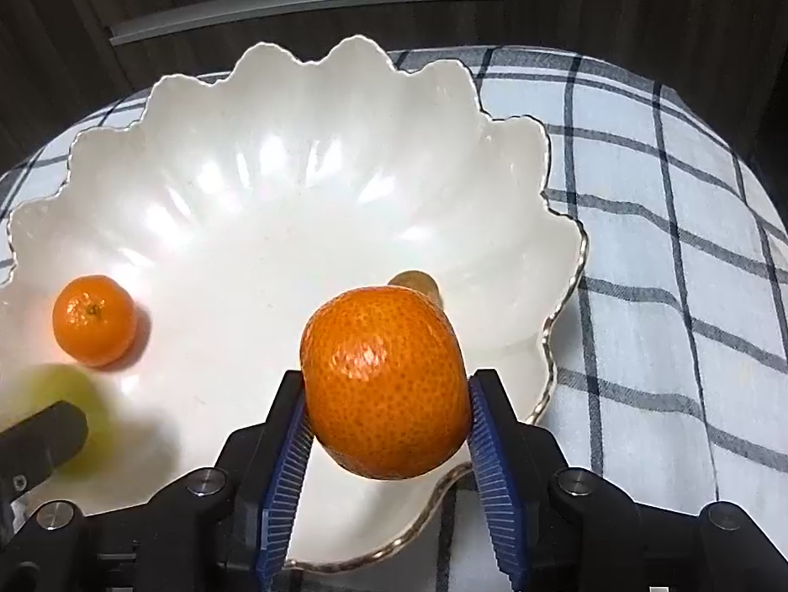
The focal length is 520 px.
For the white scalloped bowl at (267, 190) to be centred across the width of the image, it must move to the right.
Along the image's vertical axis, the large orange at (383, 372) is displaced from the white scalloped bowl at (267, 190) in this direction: down.
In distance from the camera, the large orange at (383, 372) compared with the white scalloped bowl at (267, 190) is closer.
